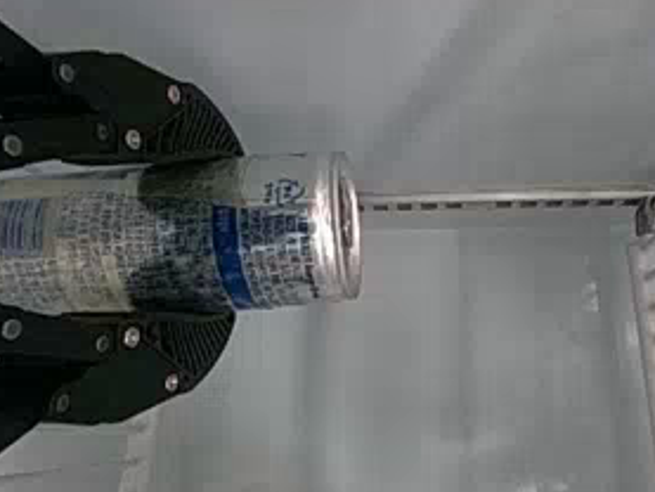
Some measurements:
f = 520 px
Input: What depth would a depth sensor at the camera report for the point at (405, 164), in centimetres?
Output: Around 25.3 cm
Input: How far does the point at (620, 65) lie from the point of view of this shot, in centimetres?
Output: Around 16.9 cm
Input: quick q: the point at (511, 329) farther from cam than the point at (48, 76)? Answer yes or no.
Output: Yes
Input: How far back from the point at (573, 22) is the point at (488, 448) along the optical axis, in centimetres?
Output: Around 12.7 cm
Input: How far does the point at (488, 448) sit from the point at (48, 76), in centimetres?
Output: Around 26.7 cm
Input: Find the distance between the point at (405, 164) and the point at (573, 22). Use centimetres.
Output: Around 11.2 cm
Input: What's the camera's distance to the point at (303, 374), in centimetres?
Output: Around 31.7 cm
